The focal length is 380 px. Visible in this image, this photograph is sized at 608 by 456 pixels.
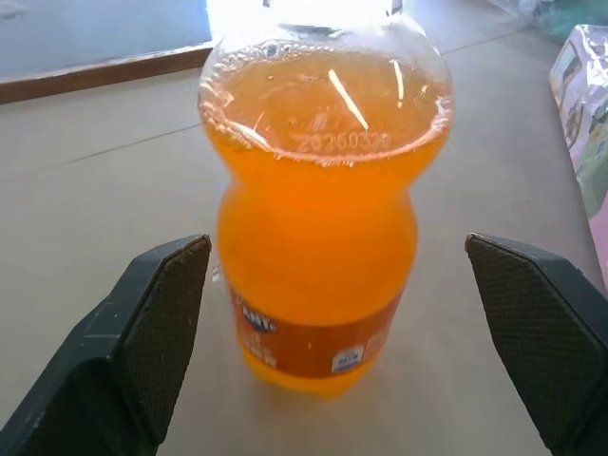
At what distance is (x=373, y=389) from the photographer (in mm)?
142

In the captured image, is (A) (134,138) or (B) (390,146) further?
(A) (134,138)

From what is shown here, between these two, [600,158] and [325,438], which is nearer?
[325,438]

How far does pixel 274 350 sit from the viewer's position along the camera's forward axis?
0.378ft

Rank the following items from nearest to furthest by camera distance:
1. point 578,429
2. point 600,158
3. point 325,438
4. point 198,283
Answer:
point 578,429 → point 198,283 → point 325,438 → point 600,158

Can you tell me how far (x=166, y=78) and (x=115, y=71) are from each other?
33 millimetres

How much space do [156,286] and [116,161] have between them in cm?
17.1

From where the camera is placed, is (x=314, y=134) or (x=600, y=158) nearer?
(x=314, y=134)

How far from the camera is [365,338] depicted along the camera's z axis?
114 mm

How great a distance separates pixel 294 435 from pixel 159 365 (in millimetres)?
83

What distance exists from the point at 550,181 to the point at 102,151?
27.3 cm

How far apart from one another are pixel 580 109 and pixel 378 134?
237mm

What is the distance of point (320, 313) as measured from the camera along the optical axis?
0.326ft

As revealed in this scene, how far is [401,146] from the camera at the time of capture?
7.6 centimetres

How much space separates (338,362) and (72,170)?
181 mm

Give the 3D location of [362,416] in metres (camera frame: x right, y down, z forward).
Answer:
(0.022, 0.069, 0.137)

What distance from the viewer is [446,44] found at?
347 mm

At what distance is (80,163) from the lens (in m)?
0.21

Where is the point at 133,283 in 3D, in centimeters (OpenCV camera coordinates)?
(-3.2, 1.0, 6.9)

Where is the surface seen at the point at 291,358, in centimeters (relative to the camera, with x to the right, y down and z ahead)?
(-0.4, 4.0, 11.5)

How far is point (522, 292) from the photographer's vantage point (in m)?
0.08

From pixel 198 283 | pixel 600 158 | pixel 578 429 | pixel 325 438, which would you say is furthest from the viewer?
pixel 600 158

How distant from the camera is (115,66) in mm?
252
